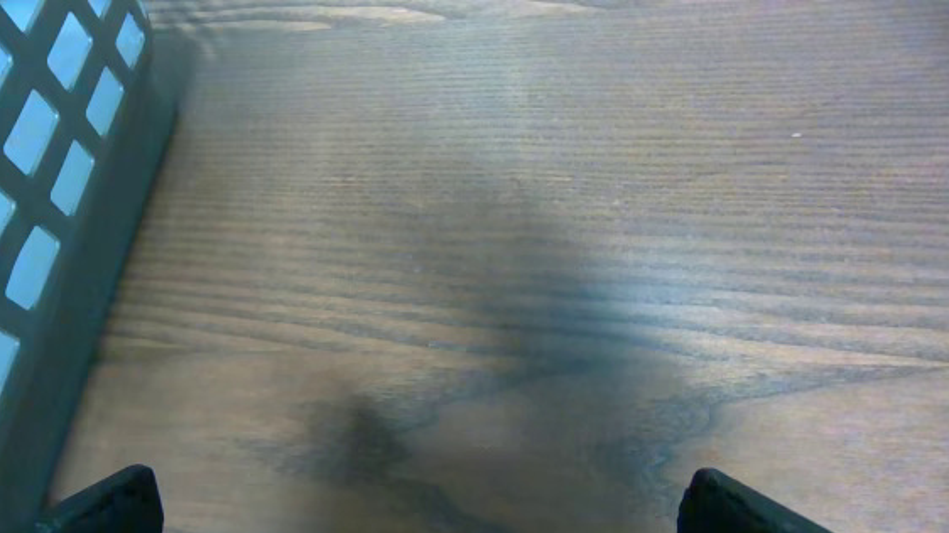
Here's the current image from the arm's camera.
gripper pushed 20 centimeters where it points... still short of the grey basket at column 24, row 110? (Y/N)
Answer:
N
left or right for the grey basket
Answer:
left
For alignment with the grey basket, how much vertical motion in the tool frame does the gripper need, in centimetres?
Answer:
up 5.3 centimeters
